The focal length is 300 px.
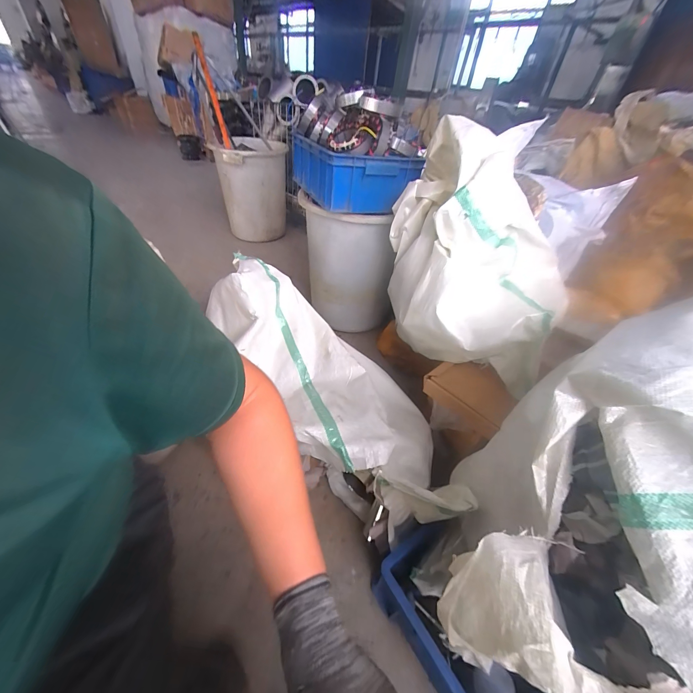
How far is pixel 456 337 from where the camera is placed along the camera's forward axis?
2.009 ft

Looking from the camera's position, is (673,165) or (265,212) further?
(265,212)

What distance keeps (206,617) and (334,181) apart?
0.985 metres

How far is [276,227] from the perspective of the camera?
163.3 centimetres

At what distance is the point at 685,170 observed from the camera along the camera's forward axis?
981mm

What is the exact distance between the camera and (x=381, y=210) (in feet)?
2.817

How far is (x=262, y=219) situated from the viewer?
61.92 inches

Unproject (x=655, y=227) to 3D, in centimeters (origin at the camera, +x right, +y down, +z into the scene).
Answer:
(120.1, -46.2, 115.0)

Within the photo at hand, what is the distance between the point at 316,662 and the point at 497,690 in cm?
38.2

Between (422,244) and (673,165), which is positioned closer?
(422,244)

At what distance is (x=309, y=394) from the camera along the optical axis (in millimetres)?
733

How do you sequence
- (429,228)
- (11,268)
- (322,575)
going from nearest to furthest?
(11,268), (322,575), (429,228)

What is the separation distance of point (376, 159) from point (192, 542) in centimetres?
98.6

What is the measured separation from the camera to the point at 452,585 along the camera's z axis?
0.945 ft

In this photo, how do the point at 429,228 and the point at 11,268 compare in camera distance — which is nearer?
the point at 11,268

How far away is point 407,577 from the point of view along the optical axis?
0.572 m

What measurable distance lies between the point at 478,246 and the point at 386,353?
534mm

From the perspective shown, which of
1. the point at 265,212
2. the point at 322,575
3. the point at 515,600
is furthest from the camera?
the point at 265,212

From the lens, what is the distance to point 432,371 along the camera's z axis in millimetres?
650

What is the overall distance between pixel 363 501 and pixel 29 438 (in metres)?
0.686

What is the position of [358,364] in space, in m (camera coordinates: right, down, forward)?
(0.031, 0.049, 0.788)

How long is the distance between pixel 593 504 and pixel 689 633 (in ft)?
0.413

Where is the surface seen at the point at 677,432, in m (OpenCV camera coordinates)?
(0.298, 0.077, 0.266)
